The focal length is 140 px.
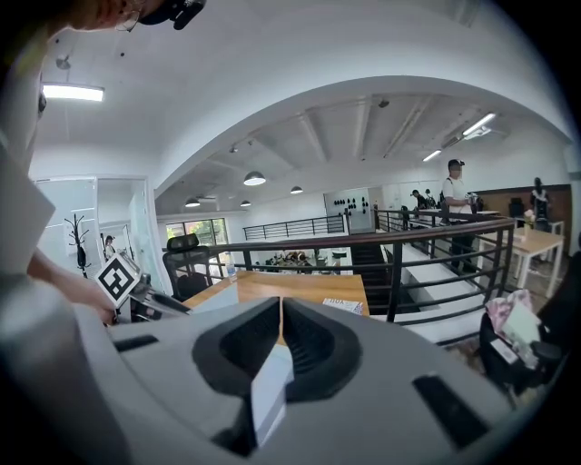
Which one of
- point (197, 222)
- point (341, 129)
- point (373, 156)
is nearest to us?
point (341, 129)

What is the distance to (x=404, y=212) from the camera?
113.56 inches

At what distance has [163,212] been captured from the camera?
4.321 m

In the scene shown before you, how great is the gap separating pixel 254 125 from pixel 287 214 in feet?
20.921

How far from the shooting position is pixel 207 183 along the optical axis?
5611mm

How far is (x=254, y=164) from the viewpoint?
5.060 m

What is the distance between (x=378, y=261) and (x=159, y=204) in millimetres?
8692

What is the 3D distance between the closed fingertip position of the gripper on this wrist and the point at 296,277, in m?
0.869

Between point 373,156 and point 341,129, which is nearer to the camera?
point 341,129

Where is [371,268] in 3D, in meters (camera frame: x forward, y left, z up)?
(0.886, -0.656, -0.267)

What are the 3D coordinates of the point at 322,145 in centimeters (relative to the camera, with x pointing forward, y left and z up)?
(451.7, -150.3, 322.5)

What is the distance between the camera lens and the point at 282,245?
112.7 centimetres

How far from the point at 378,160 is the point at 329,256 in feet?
17.580

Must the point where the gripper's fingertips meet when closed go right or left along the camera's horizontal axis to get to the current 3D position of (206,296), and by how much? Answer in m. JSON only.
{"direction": "left", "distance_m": 0.498}

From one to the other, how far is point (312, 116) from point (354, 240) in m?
3.708

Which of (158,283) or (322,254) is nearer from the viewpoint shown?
(158,283)

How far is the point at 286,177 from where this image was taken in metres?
6.844

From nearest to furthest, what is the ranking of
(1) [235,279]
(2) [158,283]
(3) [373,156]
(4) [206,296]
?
(4) [206,296] < (1) [235,279] < (2) [158,283] < (3) [373,156]

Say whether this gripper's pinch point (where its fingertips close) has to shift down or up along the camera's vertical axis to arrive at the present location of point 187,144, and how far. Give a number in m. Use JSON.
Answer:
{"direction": "up", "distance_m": 1.225}

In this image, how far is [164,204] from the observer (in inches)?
171.04

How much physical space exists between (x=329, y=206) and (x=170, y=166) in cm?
732.8

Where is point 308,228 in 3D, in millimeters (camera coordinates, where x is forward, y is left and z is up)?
(7158, -1359, 193)

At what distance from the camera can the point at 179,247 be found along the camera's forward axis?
128.5cm

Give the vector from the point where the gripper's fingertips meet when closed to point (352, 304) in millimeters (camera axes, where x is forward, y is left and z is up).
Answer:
(397, -304, -255)

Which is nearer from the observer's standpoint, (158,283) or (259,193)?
(158,283)

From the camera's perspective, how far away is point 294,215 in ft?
24.191

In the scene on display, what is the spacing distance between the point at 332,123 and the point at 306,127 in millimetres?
797
